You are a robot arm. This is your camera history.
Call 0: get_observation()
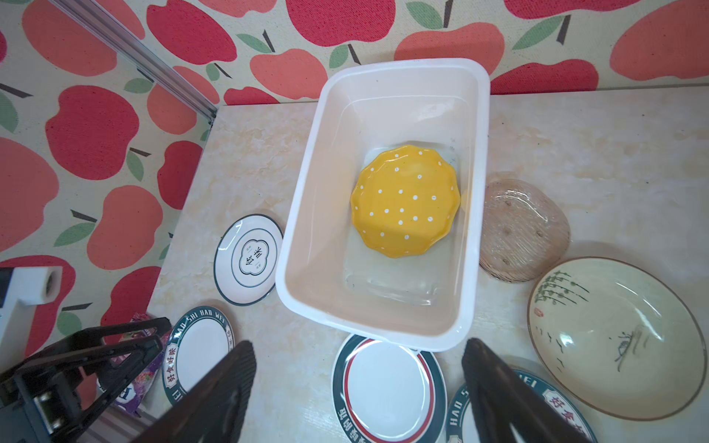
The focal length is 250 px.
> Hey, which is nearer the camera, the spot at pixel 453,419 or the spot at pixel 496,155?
spot at pixel 453,419
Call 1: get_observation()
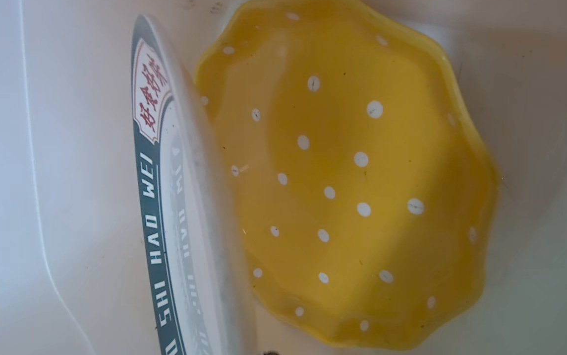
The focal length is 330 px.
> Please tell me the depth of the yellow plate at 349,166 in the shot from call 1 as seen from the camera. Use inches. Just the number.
7.4
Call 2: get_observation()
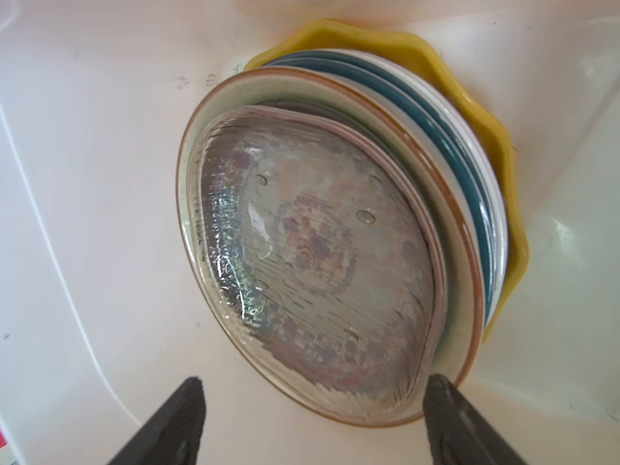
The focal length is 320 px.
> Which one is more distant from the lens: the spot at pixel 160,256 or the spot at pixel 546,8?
spot at pixel 160,256
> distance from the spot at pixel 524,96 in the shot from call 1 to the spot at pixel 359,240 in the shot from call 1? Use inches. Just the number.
3.9
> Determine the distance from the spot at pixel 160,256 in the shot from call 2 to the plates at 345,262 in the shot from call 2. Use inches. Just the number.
5.7
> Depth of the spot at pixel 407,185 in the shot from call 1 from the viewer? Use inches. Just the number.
6.8
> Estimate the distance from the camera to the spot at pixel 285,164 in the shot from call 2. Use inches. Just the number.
6.3
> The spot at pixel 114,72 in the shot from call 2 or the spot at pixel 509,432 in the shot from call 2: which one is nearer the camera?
spot at pixel 114,72 in the shot from call 2
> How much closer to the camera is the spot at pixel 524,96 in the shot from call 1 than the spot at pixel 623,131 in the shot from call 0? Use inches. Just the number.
9.5
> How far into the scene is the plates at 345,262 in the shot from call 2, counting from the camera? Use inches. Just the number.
6.6
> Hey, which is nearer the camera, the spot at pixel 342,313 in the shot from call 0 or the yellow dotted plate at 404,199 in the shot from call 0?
spot at pixel 342,313 in the shot from call 0
